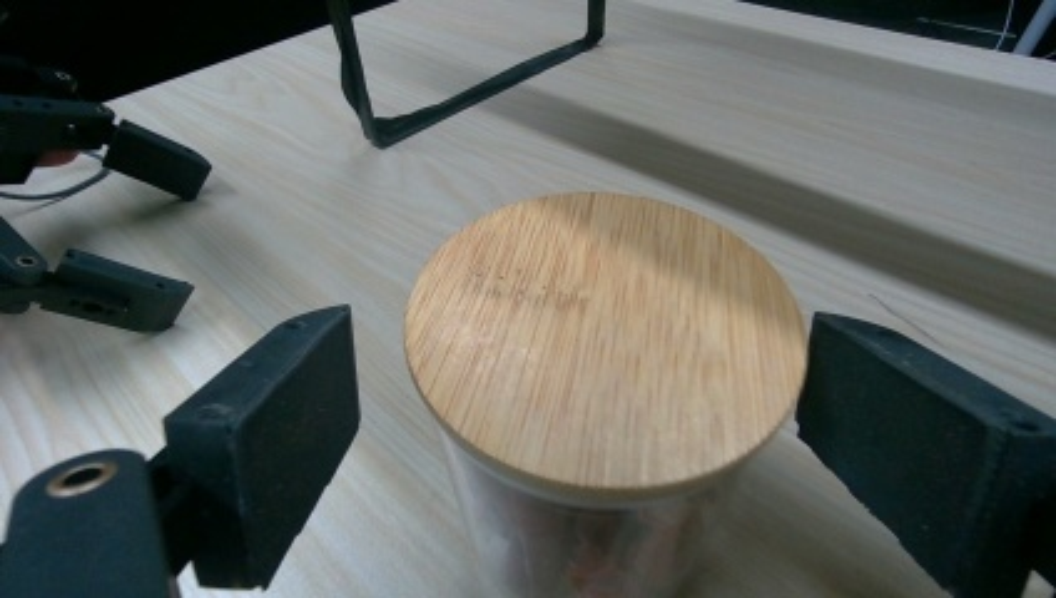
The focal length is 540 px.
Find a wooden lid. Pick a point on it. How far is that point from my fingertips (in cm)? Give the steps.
Where the fingertips would meet: pixel (569, 330), depth ≈ 11.2 cm
Wooden lid: pixel (606, 337), depth ≈ 8.7 cm
Forward = object depth − fingertip depth = 8.7 − 11.2 = -2.5 cm
Right of the fingertips ≈ 0.4 cm
Down from the fingertips ≈ 0.0 cm
Total distance = √(forward² + right² + down²) = √((-2.5)² + 0.4² + 0.0²) = 2.5 cm
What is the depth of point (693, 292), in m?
0.094
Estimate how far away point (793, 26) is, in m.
0.420
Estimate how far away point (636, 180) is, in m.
0.271
